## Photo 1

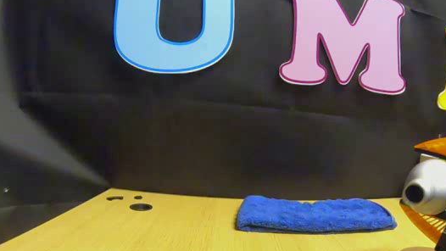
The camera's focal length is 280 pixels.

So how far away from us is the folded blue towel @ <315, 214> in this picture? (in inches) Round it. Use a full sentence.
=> From the lens, the folded blue towel @ <315, 214> is about 21in away.
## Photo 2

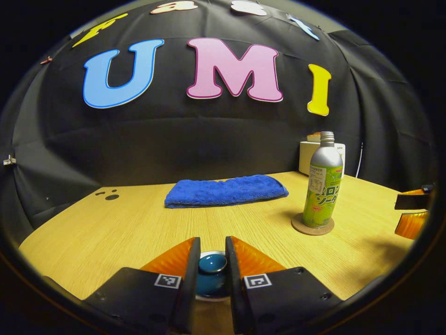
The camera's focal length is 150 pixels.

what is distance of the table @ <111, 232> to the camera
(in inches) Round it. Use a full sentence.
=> In this image, the depth of the table @ <111, 232> is roughly 9in.
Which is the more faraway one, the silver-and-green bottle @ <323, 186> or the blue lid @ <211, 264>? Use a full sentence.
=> Looking at the silver-and-green bottle @ <323, 186> and the blue lid @ <211, 264>, the one further back is the silver-and-green bottle.
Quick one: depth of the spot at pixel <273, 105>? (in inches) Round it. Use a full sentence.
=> The spot at pixel <273, 105> has a depth from the camera of 20in.
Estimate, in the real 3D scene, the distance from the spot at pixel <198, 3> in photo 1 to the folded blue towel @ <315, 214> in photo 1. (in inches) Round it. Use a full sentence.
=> A straight line from the spot at pixel <198, 3> in photo 1 to the folded blue towel @ <315, 214> in photo 1 would be 24in long.
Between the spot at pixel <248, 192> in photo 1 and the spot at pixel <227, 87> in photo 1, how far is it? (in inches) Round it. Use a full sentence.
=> The spot at pixel <248, 192> in photo 1 lies at a distance from the spot at pixel <227, 87> in photo 1 of about 13in.
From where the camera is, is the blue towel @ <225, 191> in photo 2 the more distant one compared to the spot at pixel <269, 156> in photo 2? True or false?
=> False.
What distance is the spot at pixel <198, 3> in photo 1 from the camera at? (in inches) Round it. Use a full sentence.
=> From the lens, the spot at pixel <198, 3> in photo 1 is about 24in away.
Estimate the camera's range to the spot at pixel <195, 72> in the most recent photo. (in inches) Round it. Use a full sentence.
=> The estimated depth of the spot at pixel <195, 72> in the most recent photo from the camera is 16in.
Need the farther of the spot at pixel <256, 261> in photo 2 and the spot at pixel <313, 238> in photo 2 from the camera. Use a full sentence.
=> Of the spot at pixel <256, 261> in photo 2 and the spot at pixel <313, 238> in photo 2, the one with the larger depth is the spot at pixel <313, 238> in photo 2.
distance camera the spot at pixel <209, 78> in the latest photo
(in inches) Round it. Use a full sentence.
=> Looking through the camera, the spot at pixel <209, 78> in the latest photo is about 17in away.
